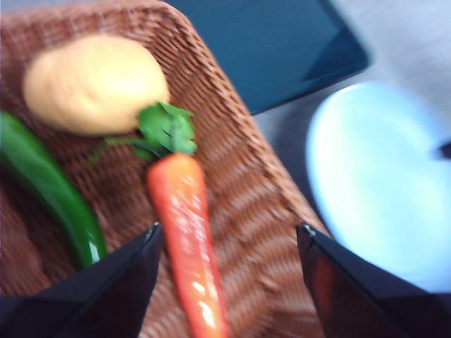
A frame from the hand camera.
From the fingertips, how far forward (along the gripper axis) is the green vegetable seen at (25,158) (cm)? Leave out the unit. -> 7.4
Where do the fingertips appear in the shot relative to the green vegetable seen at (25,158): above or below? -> below
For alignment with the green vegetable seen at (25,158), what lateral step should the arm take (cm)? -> 12.7 to the left
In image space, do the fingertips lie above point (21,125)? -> no
